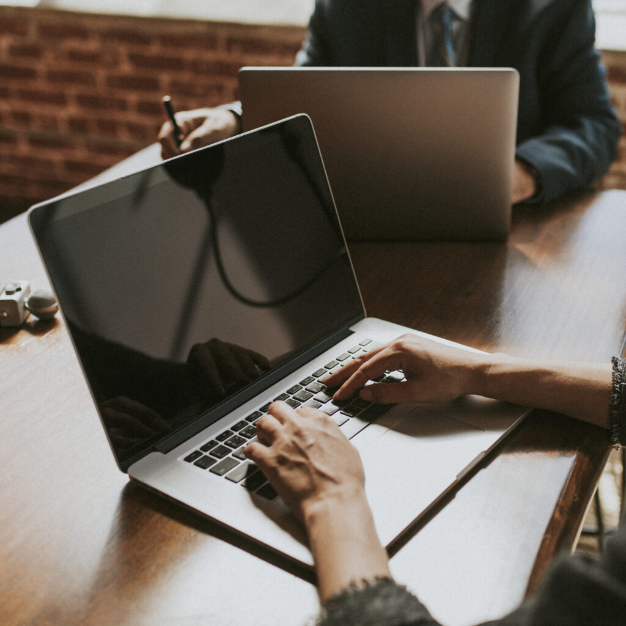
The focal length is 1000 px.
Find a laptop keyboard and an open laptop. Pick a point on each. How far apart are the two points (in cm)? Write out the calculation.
Laptop keyboard: at (296, 397), depth ≈ 101.6 cm
Open laptop: at (239, 333), depth ≈ 103.0 cm
Offset across the image ≈ 8.8 cm
Depth offset = 103.0 - 101.6 = 1.4 cm
Straight-line distance = √(offset across the image² + depth offset²) = √(8.8² + 1.4²) = 8.9 cm
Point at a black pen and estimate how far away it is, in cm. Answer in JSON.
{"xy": [172, 119], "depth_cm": 136.3}
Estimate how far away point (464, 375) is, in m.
1.01
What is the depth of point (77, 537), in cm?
90.4
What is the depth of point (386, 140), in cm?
125.5
